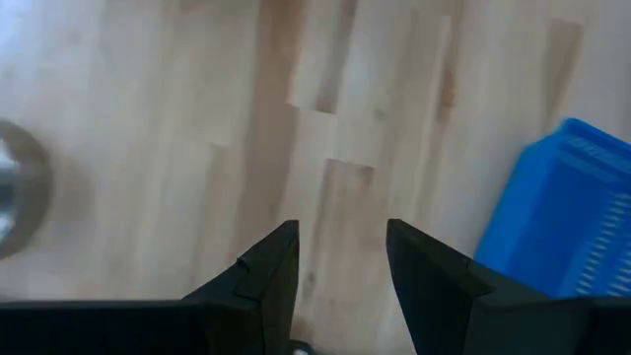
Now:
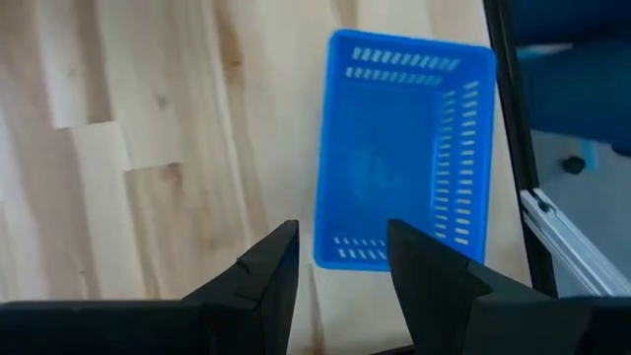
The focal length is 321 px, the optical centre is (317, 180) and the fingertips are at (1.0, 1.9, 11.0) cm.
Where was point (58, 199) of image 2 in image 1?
[269, 161]
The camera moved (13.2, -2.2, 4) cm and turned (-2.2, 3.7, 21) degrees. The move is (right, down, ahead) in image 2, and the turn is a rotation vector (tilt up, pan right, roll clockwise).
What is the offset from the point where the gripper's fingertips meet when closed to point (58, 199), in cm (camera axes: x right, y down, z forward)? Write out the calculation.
Match in image 1: (269, 161)
Lens distortion: small
Corrected for the turn = (269, 161) rotated by (2.2, -3.7, -21) degrees = (242, 171)
Disparity in x = 242 - 58 = 184 px
Pixels from centre = 242 - 317 = -75 px
Depth = (focal length * move right - pixels from centre * move ahead) / disparity = (321 * 13.2 - (-75) * 4) / 184 = (4237.2 - (-300)) / 184 = 4537.2 / 184 = 24.7 cm
Right of the camera: about -20.3 cm
Down from the camera: about 1.5 cm
From the fingertips = (right, down, depth) - fingertips = (-20.3, 1.5, 24.7) - (1.0, 1.9, 11.0) = (-21.3, -0.4, 13.7) cm
Is that point where the fingertips would close? no
